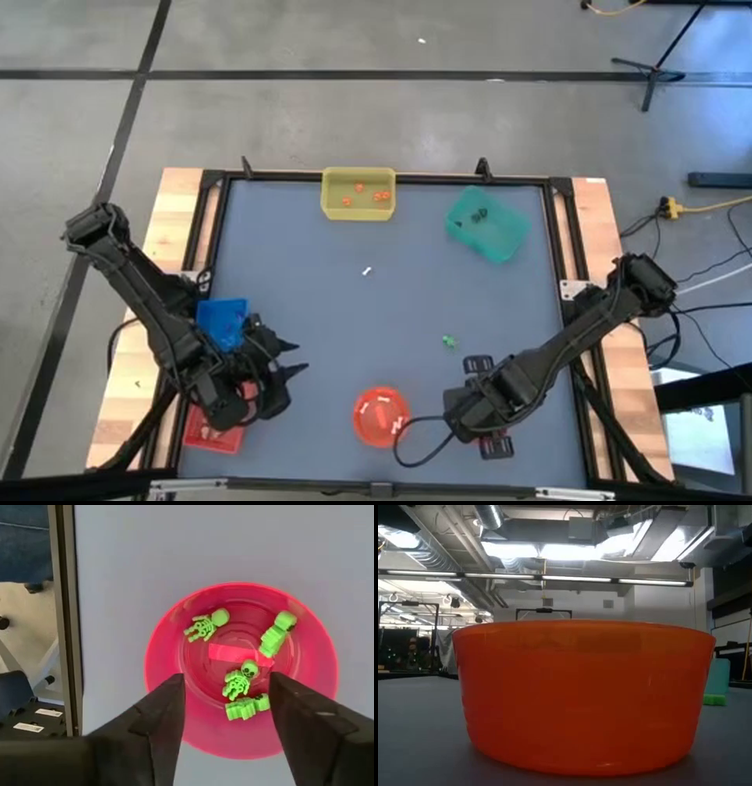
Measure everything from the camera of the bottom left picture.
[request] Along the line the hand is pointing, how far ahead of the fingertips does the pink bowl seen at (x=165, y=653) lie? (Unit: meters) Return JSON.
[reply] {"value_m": 0.072}
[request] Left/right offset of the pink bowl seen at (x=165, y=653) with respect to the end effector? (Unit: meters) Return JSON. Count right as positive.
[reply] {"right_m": -0.037}
